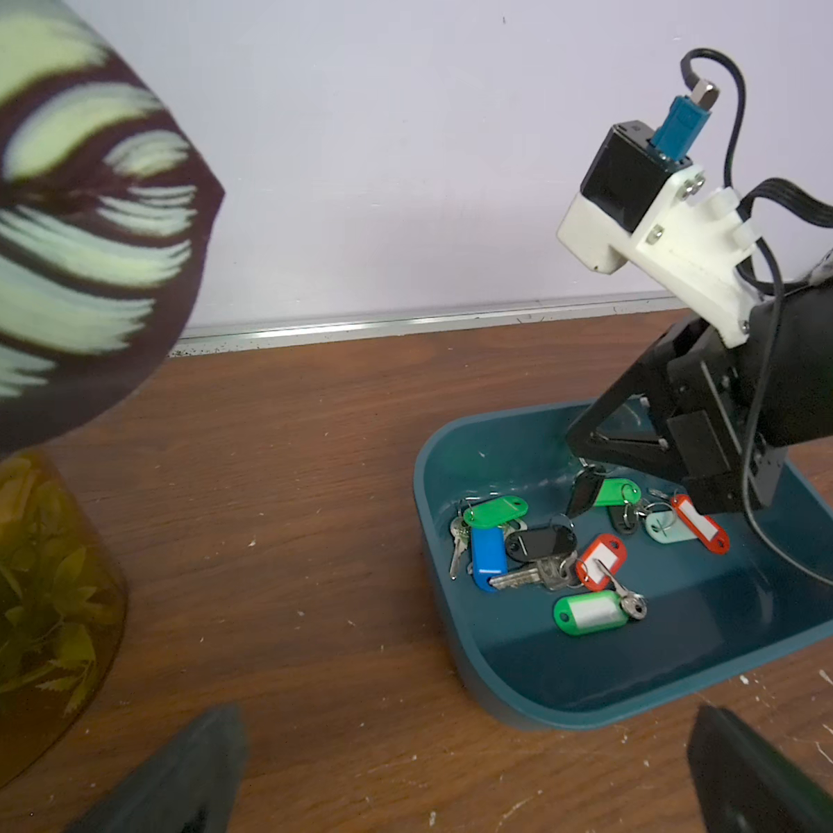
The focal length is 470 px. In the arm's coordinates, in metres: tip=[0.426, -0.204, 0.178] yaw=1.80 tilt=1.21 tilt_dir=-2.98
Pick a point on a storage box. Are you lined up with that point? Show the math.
Storage box: pixel (666, 688)
Going straight down, the gripper lands at: (399, 818)
Offset right in the picture ≈ 0.110 m
Offset up in the picture ≈ 0.038 m
Picture right, in the arm's axes = (cos(yaw), sin(yaw)) = (cos(1.80), sin(1.80)) = (-0.227, 0.974)
Picture up, in the arm's axes = (-sin(yaw), cos(yaw)) = (-0.974, -0.227)
Move = offset right × picture right + offset up × picture up = 0.110 × (-0.227, 0.974) + 0.038 × (-0.974, -0.227) = (-0.062, 0.099) m
New position = tip + move = (0.426, -0.204) + (-0.062, 0.099) = (0.364, -0.105) m
Distance to move = √((-0.062)² + 0.099²) = 0.117 m
Lined up (within 0.02 m)? 0.117 ≥ 0.02, so no
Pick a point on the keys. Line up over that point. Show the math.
Keys: pixel (539, 569)
Going straight down, the gripper lands at: (399, 818)
Offset right in the picture ≈ 0.079 m
Offset up in the picture ≈ 0.120 m
Picture right, in the arm's axes = (cos(yaw), sin(yaw)) = (cos(1.80), sin(1.80)) = (-0.227, 0.974)
Picture up, in the arm's axes = (-sin(yaw), cos(yaw)) = (-0.974, -0.227)
Move = offset right × picture right + offset up × picture up = 0.079 × (-0.227, 0.974) + 0.120 × (-0.974, -0.227) = (-0.135, 0.050) m
New position = tip + move = (0.426, -0.204) + (-0.135, 0.050) = (0.291, -0.154) m
Distance to move = √((-0.135)² + 0.050²) = 0.144 m
Lined up to begin with (within 0.02 m)? 0.144 ≥ 0.02, so no
